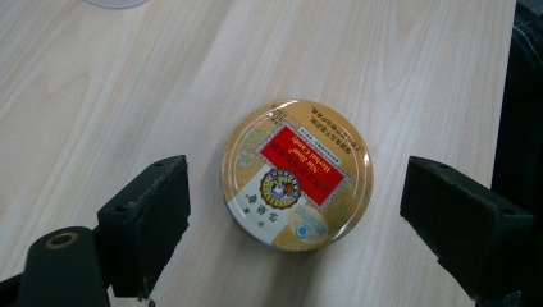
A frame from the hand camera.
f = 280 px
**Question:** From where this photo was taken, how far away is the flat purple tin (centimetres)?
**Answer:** I don't see any flat purple tin in this image.

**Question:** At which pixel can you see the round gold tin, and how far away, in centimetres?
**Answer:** (296, 174), 12.6 cm

